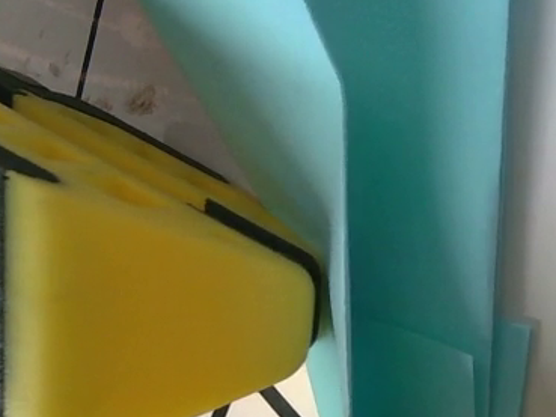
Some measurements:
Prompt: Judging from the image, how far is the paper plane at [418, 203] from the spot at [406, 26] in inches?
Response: 1 in

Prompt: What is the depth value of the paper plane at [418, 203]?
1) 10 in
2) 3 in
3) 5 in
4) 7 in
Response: 2

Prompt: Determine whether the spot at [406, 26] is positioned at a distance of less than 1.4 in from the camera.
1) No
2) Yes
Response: 1

